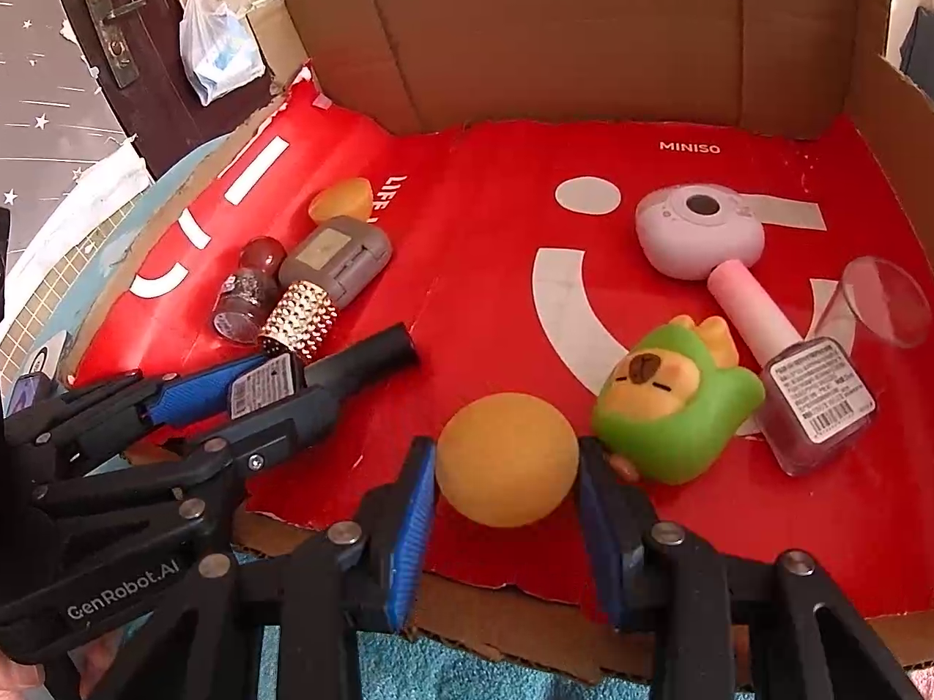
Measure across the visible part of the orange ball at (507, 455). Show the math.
Physical span ~ 3.5 cm
Edge pixels: (507, 392), (507, 528)
Span in pixels = 528 - 392 = 136 px
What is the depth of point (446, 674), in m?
0.102
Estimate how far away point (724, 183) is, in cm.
20.1
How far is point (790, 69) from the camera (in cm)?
17.8
